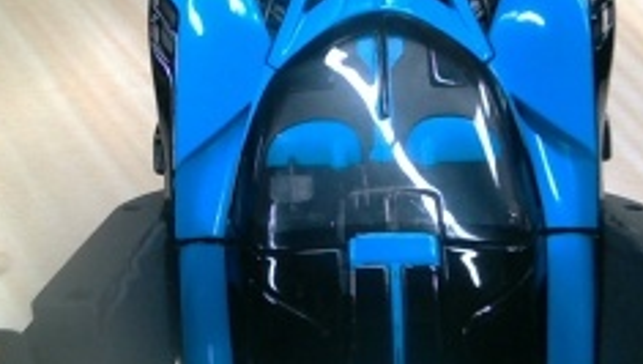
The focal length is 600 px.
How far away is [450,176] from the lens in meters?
0.07

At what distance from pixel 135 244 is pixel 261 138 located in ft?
0.07

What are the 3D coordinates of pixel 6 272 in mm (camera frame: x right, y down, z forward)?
(-80, 23, 151)

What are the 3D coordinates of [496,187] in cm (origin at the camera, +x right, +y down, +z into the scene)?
(2.1, 0.1, 7.2)

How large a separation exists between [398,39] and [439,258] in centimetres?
2.8

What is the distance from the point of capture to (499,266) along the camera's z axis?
0.07m

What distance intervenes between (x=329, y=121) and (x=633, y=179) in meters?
0.11

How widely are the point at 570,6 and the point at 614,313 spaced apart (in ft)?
0.13

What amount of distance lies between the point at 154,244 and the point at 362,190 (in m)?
0.03

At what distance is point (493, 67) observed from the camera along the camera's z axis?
75 mm

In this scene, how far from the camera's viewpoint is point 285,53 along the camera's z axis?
76 millimetres

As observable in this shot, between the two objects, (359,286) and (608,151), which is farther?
(608,151)

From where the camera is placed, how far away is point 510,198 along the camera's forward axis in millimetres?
72

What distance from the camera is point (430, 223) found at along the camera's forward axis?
0.224 feet

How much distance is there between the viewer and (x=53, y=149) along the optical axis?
0.16 m

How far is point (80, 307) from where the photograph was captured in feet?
0.20

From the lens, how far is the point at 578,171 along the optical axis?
0.07 meters

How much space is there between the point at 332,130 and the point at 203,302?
2.7 centimetres

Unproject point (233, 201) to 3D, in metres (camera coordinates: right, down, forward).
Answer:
(-0.011, 0.002, 0.075)

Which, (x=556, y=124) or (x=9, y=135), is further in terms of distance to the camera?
(x=9, y=135)
